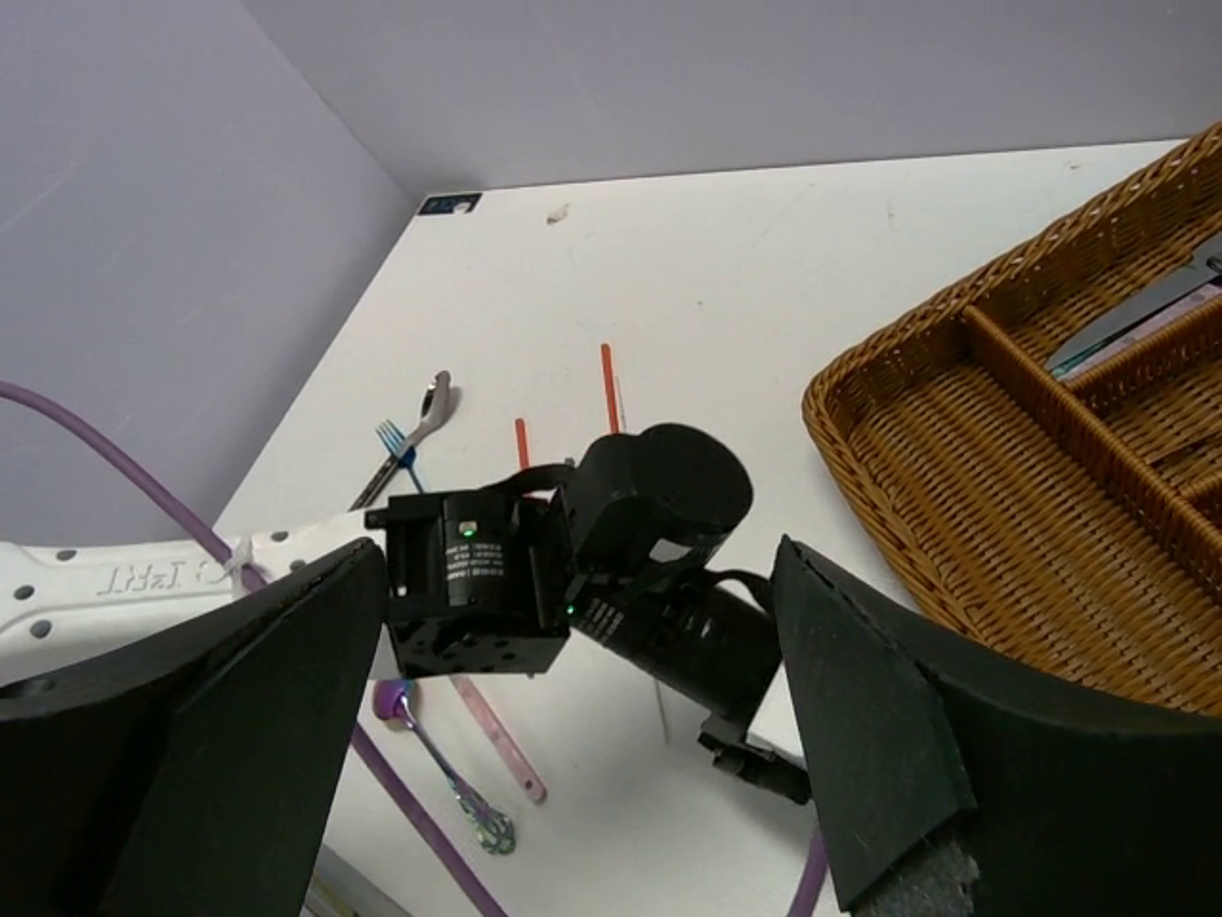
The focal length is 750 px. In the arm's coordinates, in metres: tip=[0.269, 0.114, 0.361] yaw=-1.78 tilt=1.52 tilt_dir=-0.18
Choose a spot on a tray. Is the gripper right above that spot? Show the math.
Tray: at (1045, 514)
Going straight down, the gripper lands at: (888, 840)
Error right in the picture: about 0.127 m
Error up in the picture: about 0.166 m
Picture right, in the arm's axes = (cos(yaw), sin(yaw)) = (cos(-1.78), sin(-1.78)) = (-0.208, -0.978)
Picture up, in the arm's axes = (-sin(yaw), cos(yaw)) = (0.978, -0.208)
Move = error right * picture right + error up * picture up = 0.127 * (-0.208, -0.978) + 0.166 * (0.978, -0.208) = (0.136, -0.159) m
Goal = tip + move = (0.269, 0.114) + (0.136, -0.159) = (0.405, -0.045) m
Distance to move = sqrt(0.136^2 + (-0.159)^2) = 0.209 m
Lined up (within 0.02 m)? 0.209 >= 0.02, so no
